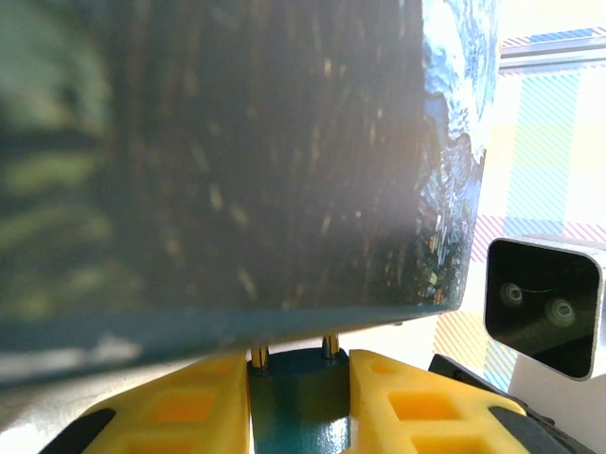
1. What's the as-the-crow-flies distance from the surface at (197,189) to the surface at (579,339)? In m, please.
0.135m
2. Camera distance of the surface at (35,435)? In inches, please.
3.3in
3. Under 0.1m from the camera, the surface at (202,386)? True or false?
true
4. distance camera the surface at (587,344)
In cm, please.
11.6cm
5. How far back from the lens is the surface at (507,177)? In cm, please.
66.5cm
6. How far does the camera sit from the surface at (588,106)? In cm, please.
62.5cm
